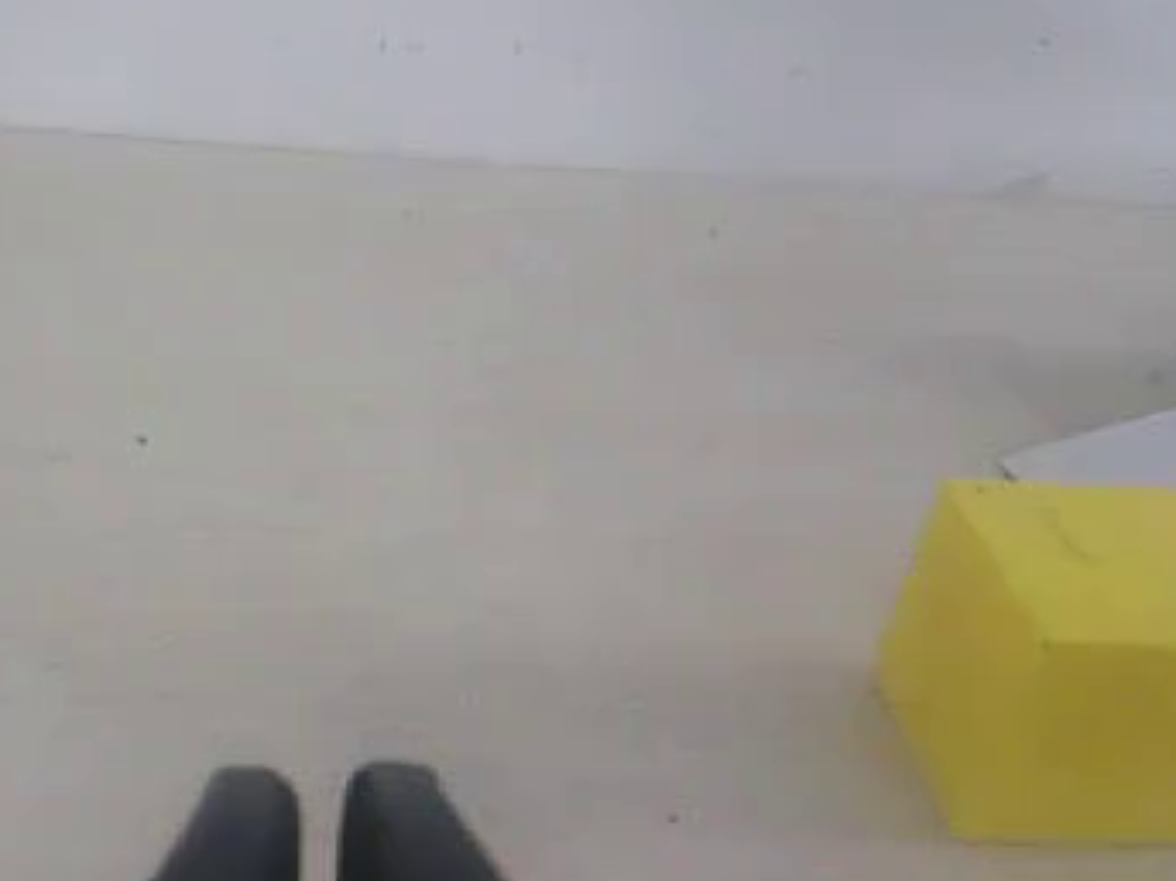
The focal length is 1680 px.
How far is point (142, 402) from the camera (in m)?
0.516
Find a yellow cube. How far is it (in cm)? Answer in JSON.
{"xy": [1088, 663], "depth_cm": 35.7}
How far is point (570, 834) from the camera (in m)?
0.373
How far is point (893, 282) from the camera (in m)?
0.640
